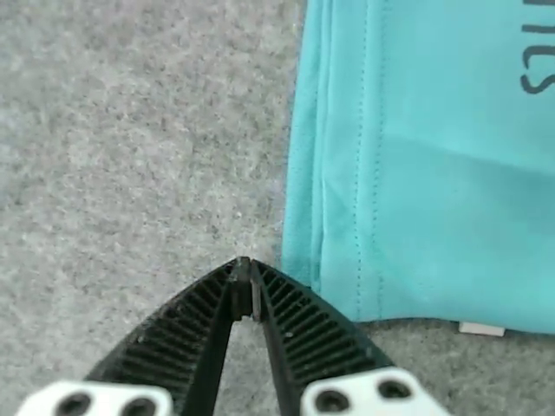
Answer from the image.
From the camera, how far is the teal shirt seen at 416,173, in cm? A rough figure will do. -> 12 cm
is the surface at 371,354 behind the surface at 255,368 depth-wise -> No
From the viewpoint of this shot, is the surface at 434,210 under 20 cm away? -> Yes
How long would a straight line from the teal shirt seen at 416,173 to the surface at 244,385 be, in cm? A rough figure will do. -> 9 cm
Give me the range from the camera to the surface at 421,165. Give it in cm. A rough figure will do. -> 12 cm
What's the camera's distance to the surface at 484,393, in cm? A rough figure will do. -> 13 cm
